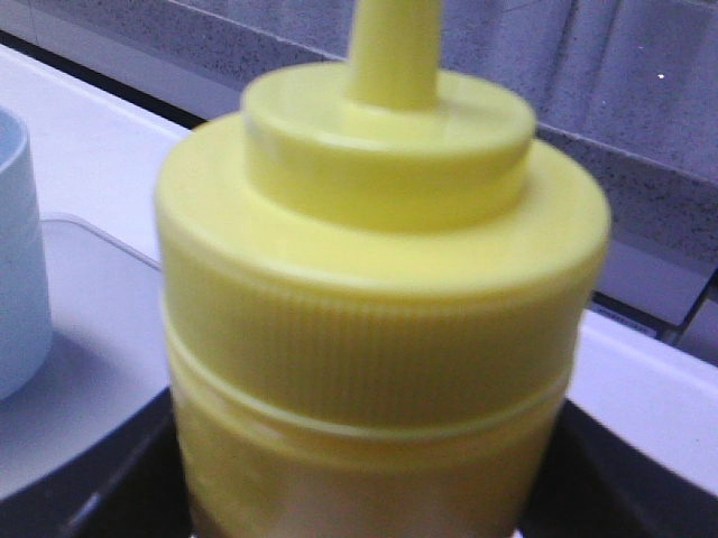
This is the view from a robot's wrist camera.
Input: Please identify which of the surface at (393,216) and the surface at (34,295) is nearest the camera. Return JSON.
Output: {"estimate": "surface at (393,216)"}
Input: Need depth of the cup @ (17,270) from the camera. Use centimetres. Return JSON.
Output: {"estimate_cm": 16.5}
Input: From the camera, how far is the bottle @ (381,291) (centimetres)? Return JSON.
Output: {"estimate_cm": 5.7}
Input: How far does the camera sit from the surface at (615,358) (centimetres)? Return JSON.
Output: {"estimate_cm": 29.3}
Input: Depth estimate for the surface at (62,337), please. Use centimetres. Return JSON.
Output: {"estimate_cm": 21.0}
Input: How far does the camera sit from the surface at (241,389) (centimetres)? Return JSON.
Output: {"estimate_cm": 6.6}
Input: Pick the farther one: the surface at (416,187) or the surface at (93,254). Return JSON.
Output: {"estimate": "surface at (93,254)"}
